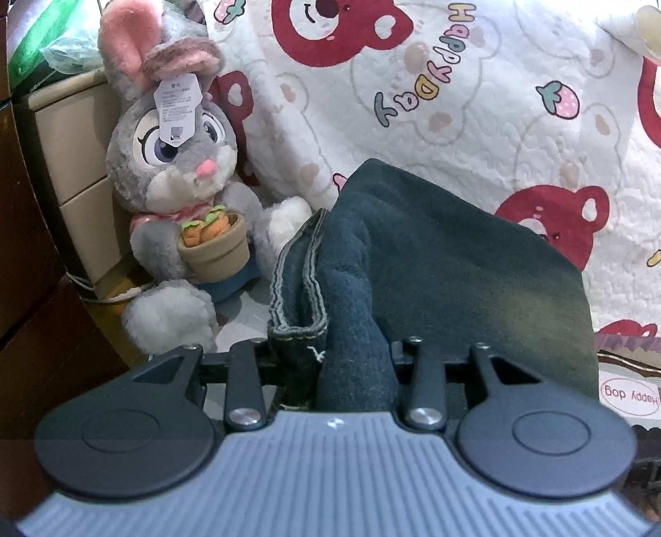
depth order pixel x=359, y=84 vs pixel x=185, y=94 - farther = pixel x=359, y=84
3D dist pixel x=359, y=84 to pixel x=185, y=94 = 25.7 cm
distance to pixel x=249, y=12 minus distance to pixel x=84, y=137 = 8.2 cm
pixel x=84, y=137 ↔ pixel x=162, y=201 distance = 18.6 cm
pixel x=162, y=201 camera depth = 35.4 cm
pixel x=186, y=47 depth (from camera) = 27.0 cm
